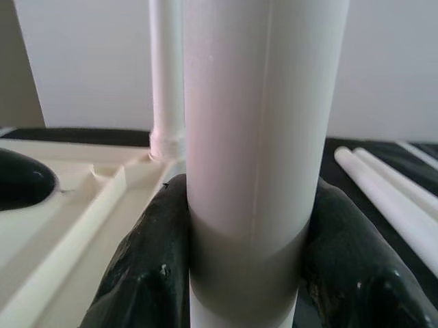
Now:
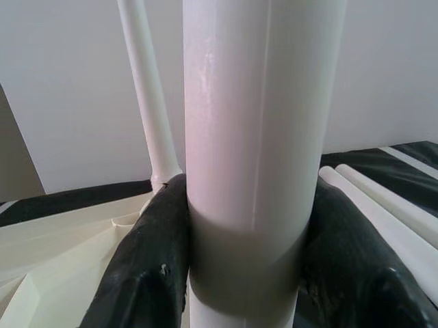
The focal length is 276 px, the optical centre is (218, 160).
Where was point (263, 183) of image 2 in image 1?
moved
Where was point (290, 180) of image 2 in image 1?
moved
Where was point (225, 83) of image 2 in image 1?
moved
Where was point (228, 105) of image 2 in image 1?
moved
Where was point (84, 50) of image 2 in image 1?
out of view
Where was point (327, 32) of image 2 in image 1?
on the gripper
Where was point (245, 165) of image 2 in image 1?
moved
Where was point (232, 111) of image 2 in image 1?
moved
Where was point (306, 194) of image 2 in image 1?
on the gripper
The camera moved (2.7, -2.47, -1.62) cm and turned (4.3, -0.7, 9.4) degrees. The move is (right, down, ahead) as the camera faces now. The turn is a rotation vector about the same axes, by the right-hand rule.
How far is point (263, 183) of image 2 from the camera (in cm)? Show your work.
In image 1: it moved, so can't triangulate
Estimated depth ~ 6.0 cm
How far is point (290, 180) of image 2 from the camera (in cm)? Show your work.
In image 1: it moved, so can't triangulate
Estimated depth ~ 6.0 cm
